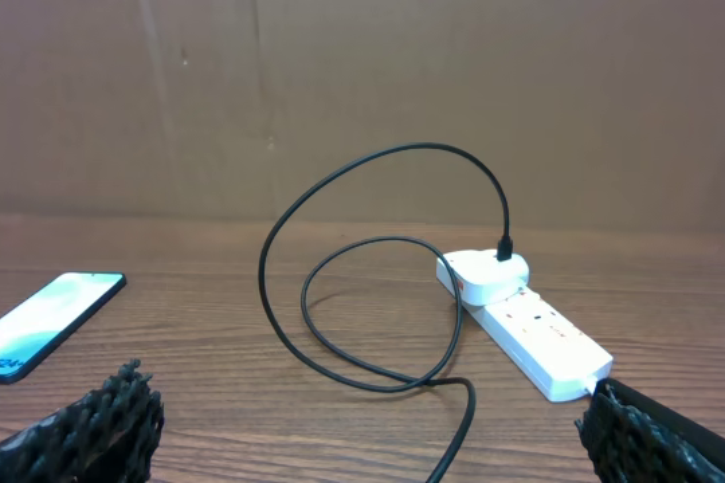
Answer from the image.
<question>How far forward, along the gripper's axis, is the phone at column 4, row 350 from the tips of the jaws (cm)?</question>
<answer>I'd say 22.0 cm.</answer>
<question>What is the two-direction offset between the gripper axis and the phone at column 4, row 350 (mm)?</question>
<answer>It's 319 mm to the left and 167 mm down.</answer>
